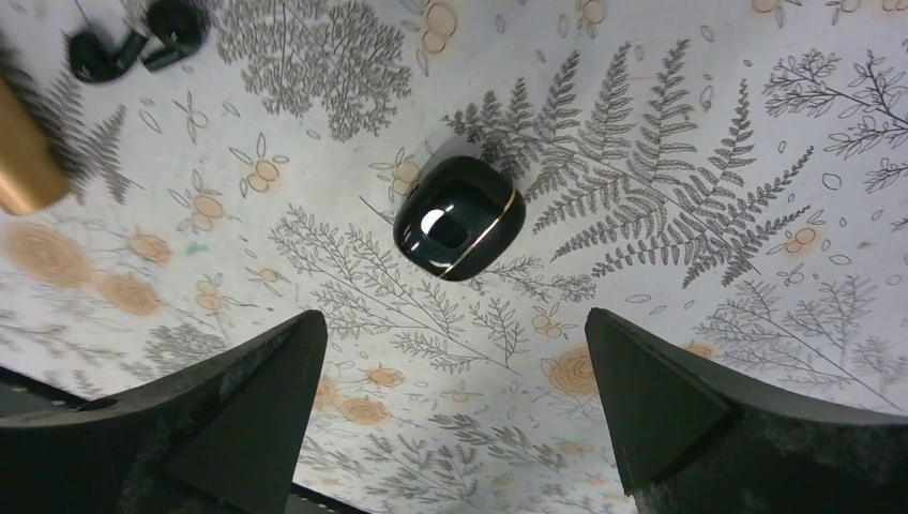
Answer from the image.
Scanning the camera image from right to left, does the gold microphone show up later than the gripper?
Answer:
yes
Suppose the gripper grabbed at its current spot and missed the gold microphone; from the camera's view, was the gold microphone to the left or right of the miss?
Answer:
left
